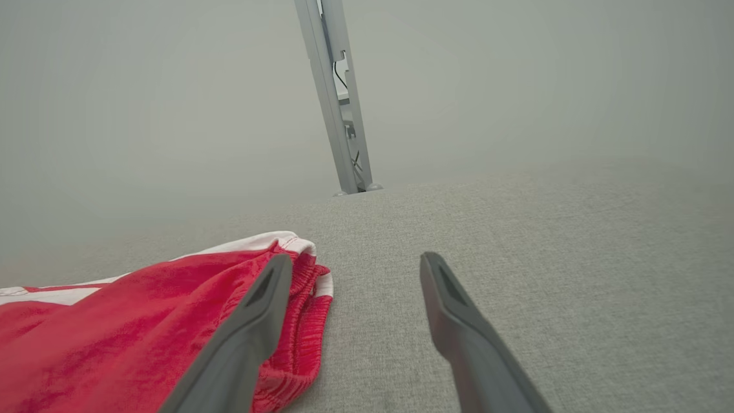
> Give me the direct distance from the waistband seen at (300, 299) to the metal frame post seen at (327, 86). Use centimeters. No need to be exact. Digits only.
52
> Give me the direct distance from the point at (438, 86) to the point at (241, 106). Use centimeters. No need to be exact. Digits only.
38
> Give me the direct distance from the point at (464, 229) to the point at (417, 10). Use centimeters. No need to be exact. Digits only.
46
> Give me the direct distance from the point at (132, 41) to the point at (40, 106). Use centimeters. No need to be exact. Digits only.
25
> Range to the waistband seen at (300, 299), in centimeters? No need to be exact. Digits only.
19
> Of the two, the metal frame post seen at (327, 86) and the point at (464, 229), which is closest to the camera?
point at (464, 229)
